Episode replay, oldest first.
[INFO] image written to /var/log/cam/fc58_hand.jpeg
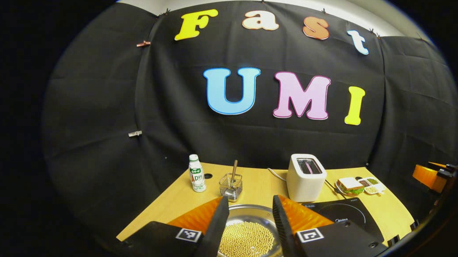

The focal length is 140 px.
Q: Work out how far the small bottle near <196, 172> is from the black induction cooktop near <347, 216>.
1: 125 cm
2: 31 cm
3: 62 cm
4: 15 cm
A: 3
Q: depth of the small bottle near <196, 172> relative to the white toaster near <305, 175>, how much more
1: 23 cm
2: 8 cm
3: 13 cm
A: 3
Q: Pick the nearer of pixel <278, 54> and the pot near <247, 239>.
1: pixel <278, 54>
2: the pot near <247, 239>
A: 2
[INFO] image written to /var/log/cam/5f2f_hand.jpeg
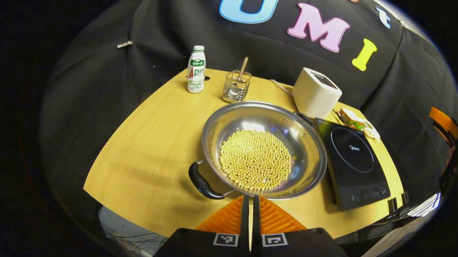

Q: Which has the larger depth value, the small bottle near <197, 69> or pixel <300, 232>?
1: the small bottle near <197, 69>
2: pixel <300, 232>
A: 1
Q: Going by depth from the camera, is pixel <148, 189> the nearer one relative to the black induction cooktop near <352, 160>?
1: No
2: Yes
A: 2
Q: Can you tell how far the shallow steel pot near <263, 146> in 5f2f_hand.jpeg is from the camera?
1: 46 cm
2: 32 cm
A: 2
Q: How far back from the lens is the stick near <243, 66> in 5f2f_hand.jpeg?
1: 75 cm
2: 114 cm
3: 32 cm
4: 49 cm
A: 4
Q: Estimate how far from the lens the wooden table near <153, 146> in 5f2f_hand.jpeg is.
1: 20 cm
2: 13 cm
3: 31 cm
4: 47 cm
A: 3
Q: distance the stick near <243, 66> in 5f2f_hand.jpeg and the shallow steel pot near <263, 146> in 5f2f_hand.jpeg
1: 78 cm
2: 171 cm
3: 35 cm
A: 3
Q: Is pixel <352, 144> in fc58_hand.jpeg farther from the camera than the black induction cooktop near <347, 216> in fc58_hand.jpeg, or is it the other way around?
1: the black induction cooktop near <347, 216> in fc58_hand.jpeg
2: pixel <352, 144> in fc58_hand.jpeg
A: 2
